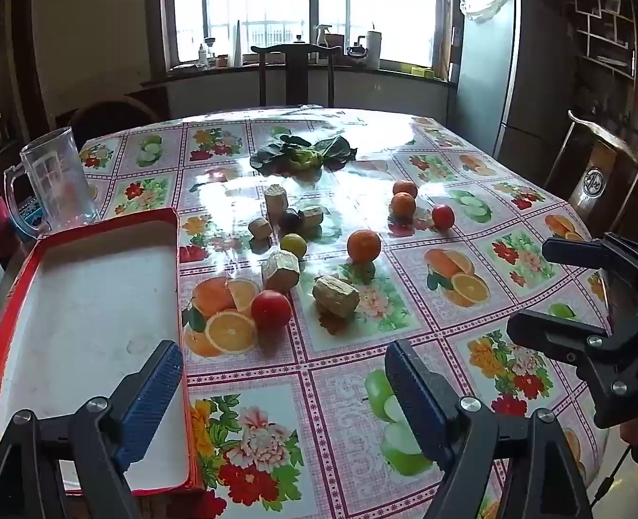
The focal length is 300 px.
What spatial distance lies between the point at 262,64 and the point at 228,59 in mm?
268

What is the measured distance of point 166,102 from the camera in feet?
4.406

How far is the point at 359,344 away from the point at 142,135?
21.04 inches

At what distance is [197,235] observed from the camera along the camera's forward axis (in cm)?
32.9

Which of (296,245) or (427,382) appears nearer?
(427,382)

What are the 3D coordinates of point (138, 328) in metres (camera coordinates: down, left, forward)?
(0.061, 0.157, 0.220)

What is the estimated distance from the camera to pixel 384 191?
43.5cm

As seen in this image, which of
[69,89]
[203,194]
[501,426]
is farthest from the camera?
[69,89]

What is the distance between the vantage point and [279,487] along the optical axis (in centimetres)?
14.4

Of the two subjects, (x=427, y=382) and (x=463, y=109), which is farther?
(x=463, y=109)

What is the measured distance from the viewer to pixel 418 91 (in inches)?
61.39

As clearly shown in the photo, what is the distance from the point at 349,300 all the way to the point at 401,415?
0.338ft

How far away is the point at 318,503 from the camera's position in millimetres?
137

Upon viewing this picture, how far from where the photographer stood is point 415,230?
0.367 meters

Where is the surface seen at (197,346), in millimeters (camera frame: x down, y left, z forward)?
(71, 97, 218)

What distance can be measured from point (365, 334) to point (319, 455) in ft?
0.356

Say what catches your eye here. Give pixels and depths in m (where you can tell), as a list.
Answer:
- clear plastic jug (58, 179)
- red-rimmed white tray (34, 280): 0.229 m
- table (322, 409): 0.190 m
- dark plum (289, 220): 0.331 m
- fridge (485, 68): 1.208 m
- red tomato (270, 308): 0.227 m

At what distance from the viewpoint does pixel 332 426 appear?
180mm
